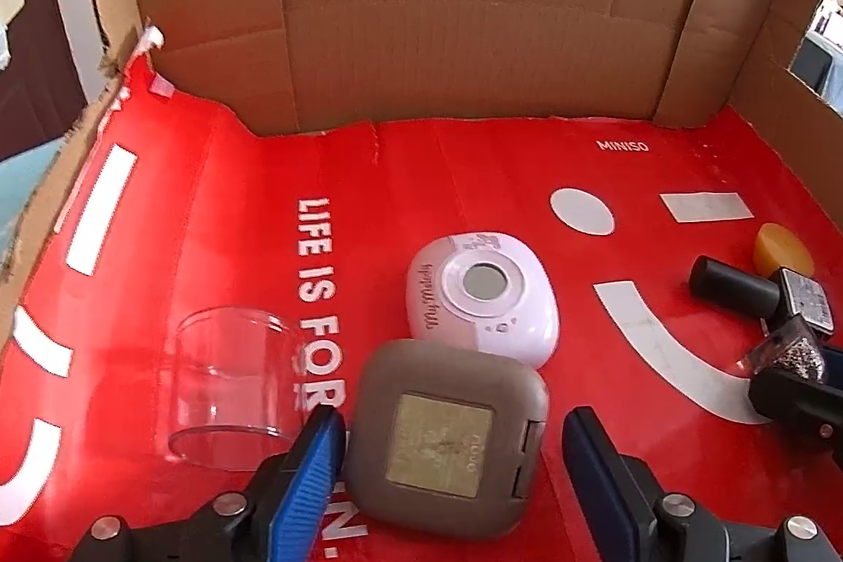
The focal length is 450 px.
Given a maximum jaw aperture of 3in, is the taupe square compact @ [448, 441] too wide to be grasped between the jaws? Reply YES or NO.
NO
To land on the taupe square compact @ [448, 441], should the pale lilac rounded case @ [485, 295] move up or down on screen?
down
